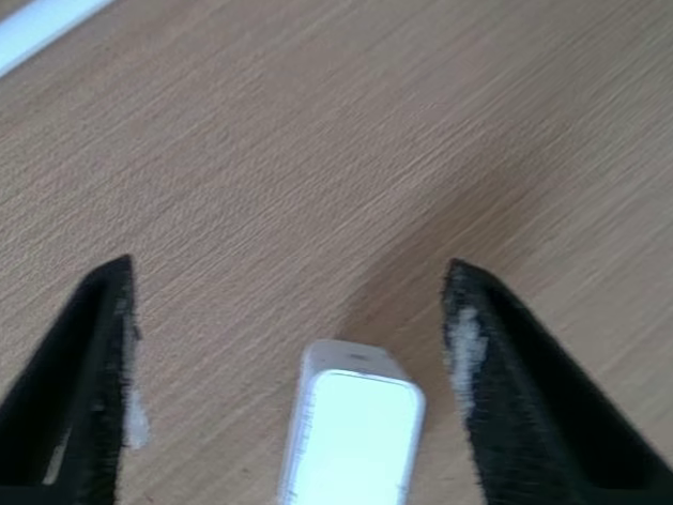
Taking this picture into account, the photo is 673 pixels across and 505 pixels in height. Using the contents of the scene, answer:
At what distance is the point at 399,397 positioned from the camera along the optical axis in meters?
0.173

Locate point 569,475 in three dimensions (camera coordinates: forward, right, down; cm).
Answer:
(9.0, 2.9, 2.8)

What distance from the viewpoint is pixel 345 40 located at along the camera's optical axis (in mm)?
285

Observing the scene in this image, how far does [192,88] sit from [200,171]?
36 mm

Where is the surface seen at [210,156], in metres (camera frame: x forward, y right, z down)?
(0.257, -0.047, -0.035)

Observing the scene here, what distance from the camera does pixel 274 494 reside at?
0.215m

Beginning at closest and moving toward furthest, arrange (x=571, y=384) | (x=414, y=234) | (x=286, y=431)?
(x=571, y=384) → (x=286, y=431) → (x=414, y=234)

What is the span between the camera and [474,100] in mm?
283

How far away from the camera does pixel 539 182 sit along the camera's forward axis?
0.275 m

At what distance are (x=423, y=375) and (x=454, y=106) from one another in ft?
0.353

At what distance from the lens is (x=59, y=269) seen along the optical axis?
23.0 centimetres

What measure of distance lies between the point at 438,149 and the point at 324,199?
0.160 ft

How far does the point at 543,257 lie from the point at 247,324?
0.359ft

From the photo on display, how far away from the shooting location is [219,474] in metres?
0.215

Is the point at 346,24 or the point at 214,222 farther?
the point at 346,24

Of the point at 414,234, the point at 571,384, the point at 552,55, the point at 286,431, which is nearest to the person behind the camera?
the point at 571,384

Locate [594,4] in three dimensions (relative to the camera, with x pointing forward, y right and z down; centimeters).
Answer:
(30.6, 10.2, -9.9)

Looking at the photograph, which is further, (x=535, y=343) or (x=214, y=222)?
(x=214, y=222)

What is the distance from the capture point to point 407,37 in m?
0.289

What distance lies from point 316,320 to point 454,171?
0.079 meters

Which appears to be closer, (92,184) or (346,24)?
(92,184)

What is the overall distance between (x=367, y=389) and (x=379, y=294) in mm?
76

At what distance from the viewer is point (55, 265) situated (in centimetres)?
23.1
